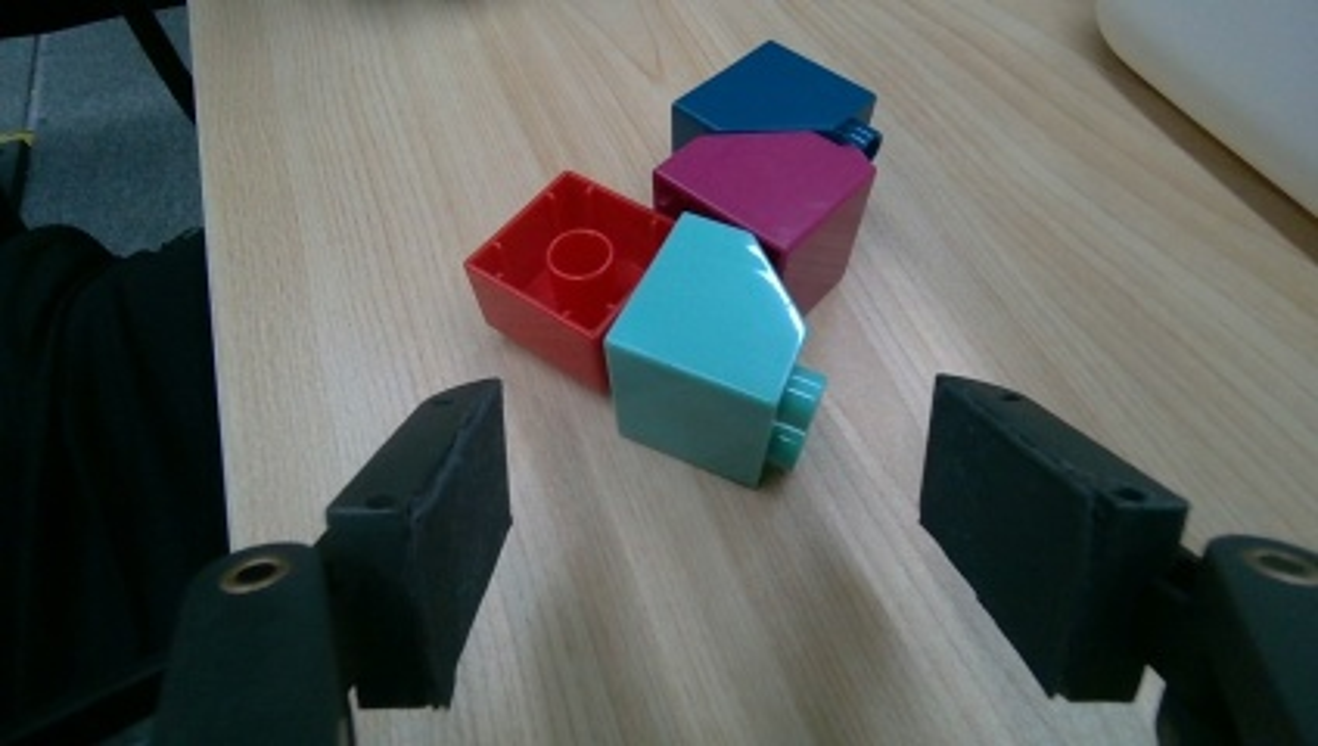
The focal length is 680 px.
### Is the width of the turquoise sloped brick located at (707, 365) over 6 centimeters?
no

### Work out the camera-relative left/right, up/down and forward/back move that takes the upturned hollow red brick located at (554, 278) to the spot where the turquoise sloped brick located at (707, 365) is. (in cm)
2.7 centimeters to the right, 1.7 centimeters down, 2.3 centimeters back

